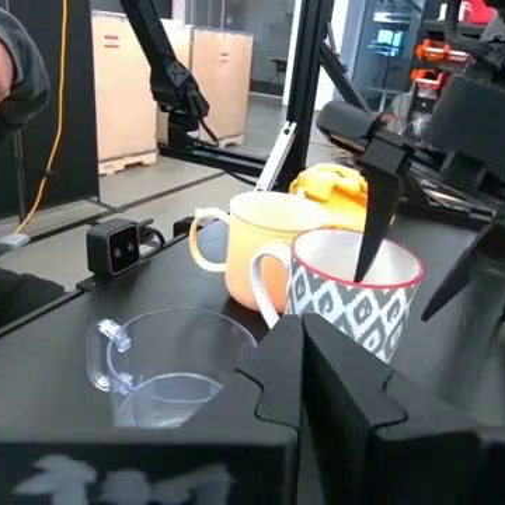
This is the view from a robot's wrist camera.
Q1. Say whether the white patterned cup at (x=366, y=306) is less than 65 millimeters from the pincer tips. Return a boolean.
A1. false

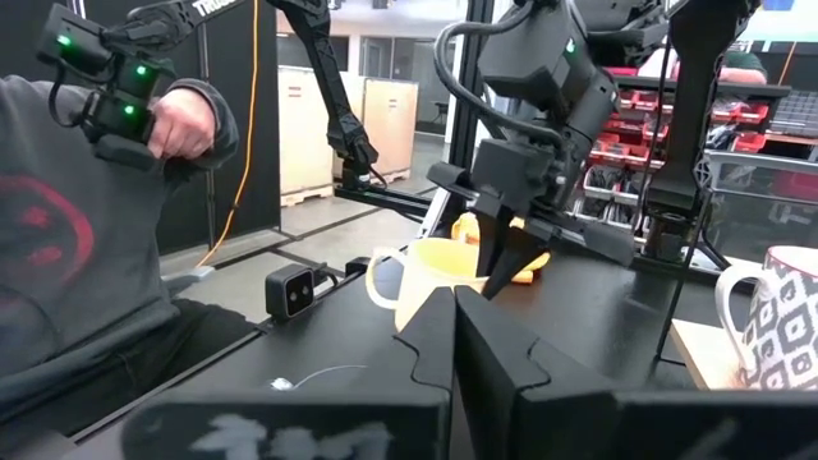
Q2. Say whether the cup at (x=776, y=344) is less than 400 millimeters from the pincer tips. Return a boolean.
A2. true

